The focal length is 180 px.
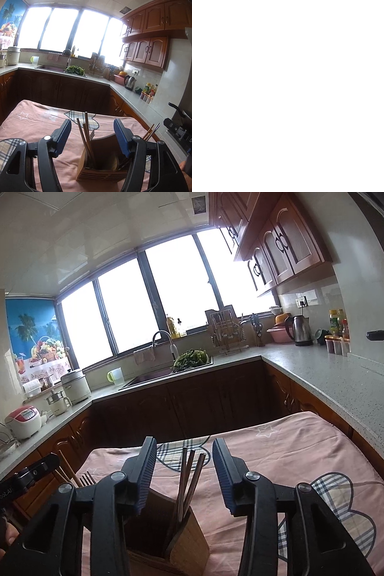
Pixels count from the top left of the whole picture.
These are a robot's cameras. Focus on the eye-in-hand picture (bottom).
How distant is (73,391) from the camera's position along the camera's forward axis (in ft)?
4.78

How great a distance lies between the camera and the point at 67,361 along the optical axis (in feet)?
6.66

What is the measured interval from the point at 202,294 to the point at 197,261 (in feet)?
1.37

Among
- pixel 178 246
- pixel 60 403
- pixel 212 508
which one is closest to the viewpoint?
pixel 212 508

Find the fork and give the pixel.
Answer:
(87, 480)

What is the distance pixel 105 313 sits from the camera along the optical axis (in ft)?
6.44

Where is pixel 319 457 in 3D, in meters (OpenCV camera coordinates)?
(0.284, 0.154, 0.303)

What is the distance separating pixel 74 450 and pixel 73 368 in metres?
1.47

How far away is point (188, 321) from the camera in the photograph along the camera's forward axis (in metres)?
1.92

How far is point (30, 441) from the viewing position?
0.81 metres

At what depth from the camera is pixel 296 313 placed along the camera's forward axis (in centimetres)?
142.2

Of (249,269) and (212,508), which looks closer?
(212,508)

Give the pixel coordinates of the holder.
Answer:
(175, 543)

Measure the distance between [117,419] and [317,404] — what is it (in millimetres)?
1457

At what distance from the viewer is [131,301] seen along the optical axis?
1.92 metres

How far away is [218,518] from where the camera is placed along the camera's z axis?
26.1 centimetres

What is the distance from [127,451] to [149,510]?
44.1 cm

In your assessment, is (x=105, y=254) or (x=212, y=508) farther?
(x=105, y=254)

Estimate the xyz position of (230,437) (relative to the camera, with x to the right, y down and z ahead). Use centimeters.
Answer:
(11.4, 15.3, 50.3)
